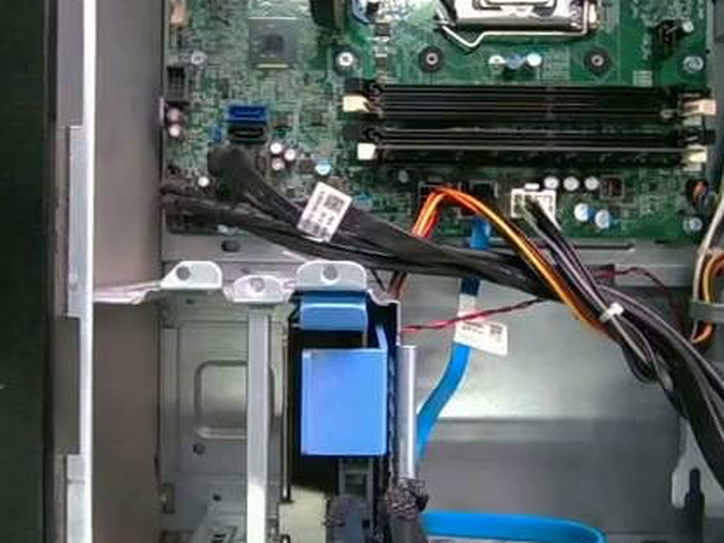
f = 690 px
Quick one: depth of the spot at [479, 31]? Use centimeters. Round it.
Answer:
It's 31 cm away.
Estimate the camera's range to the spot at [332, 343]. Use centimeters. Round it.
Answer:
About 17 cm from the camera.
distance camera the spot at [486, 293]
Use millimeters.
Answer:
That's 315 mm.
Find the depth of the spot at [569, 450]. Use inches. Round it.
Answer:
Somewhere near 13 in.
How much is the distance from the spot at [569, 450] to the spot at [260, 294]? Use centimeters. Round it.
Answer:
That's roughly 22 cm.
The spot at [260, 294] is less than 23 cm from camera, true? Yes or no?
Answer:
Yes
